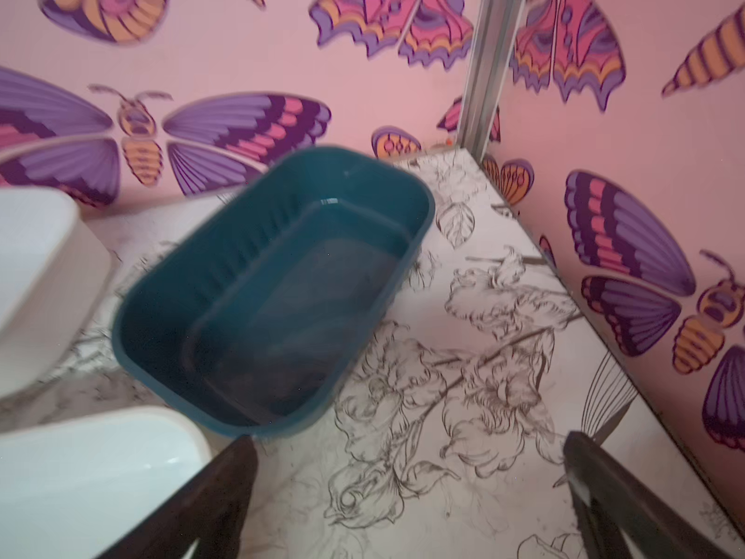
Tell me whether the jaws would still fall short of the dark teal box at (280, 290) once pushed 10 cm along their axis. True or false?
true
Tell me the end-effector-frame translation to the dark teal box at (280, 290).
left by 13.0 cm, down by 6.3 cm and forward by 20.6 cm
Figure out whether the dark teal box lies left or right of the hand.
left
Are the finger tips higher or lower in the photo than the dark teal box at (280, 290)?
lower
